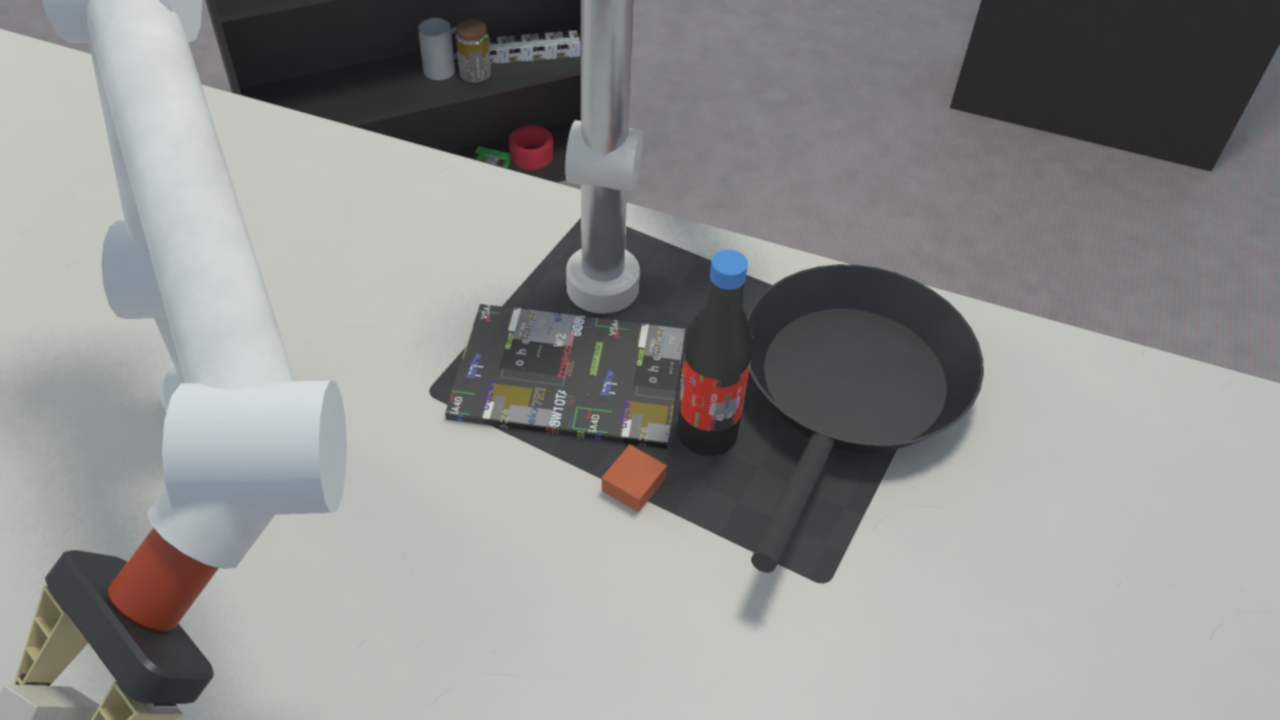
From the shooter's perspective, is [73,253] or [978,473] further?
[73,253]

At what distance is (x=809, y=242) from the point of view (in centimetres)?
250.9

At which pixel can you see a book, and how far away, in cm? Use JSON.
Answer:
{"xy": [568, 376], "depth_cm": 113.1}

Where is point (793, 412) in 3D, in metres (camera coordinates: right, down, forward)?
(0.152, 0.052, 1.119)

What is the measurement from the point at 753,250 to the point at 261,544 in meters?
0.611

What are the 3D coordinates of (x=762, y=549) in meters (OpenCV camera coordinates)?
(0.101, 0.157, 0.934)

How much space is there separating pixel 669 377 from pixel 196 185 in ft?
1.700

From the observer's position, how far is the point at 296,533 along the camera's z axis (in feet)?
3.326

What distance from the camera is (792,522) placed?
37.99 inches

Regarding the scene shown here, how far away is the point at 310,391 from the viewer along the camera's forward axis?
0.690 metres

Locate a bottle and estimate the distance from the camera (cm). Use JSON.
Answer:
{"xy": [716, 361], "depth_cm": 98.0}

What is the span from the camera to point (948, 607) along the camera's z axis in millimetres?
987

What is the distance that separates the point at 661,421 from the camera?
109.8 cm

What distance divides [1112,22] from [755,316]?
71.98 inches

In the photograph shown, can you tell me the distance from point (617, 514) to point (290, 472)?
0.419m

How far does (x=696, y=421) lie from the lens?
1050 mm

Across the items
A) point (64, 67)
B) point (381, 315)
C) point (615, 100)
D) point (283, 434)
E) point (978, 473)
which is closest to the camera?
point (283, 434)

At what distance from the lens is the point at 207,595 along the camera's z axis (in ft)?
3.184
